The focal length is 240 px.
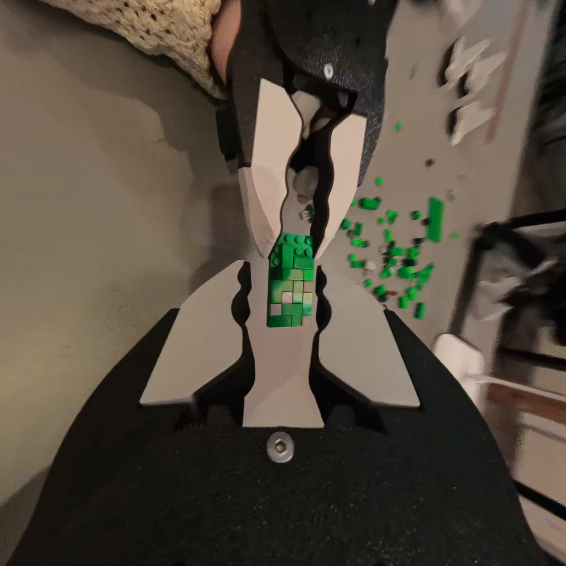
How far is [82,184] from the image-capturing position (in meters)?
0.156

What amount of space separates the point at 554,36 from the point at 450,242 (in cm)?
455.8

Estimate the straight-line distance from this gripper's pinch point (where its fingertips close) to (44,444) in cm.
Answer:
18.5

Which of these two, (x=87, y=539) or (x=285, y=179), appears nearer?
(x=87, y=539)

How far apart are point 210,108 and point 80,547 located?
0.246m

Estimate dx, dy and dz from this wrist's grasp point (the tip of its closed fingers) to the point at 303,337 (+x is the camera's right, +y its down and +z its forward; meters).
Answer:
(0.021, 0.067, 0.104)

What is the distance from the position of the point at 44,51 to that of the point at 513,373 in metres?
3.653

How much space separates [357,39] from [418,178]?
0.869ft

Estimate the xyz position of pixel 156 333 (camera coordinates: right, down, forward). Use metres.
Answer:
(-0.043, 0.017, 0.081)

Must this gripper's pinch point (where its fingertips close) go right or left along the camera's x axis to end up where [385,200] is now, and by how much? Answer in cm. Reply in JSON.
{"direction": "right", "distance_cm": 13.2}

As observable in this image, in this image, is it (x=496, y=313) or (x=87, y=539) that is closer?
(x=87, y=539)

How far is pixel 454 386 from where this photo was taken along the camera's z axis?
0.215 feet

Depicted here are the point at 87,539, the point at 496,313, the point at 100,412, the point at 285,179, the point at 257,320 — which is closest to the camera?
the point at 87,539

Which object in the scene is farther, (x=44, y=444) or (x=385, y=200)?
(x=385, y=200)

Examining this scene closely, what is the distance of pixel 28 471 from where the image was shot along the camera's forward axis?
0.471 ft

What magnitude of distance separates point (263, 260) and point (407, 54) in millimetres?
414

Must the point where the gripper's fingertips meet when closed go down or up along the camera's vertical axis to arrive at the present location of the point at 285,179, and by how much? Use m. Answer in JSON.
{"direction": "up", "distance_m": 0.050}

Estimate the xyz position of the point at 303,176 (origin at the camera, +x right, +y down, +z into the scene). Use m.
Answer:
(0.015, -0.081, 0.181)

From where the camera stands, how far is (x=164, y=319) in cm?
8.7

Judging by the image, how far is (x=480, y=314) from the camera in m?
0.440

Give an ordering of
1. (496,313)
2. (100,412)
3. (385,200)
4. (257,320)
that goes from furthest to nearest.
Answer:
(496,313) > (385,200) > (257,320) > (100,412)

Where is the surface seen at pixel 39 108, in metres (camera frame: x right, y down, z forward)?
(-0.149, -0.107, 0.146)

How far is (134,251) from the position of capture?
17.1cm

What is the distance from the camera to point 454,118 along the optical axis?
425 mm

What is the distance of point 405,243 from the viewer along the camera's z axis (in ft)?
1.081

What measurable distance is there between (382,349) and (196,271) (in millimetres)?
158

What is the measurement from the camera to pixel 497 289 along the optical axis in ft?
1.353
